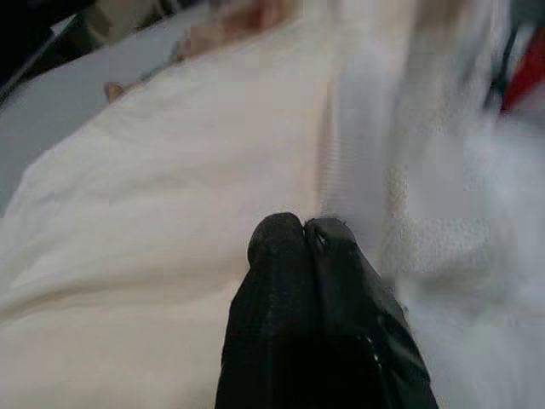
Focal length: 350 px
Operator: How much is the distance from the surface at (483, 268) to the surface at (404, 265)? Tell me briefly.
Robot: Best guess: 0.024 m.
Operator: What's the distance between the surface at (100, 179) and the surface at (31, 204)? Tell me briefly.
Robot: About 0.058 m apart.
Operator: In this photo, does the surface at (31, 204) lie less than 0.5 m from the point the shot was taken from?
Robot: yes
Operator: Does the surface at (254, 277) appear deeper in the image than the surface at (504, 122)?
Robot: no
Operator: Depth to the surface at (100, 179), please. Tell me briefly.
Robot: 0.183 m from the camera.
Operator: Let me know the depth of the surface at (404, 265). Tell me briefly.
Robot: It's roughly 0.102 m from the lens.
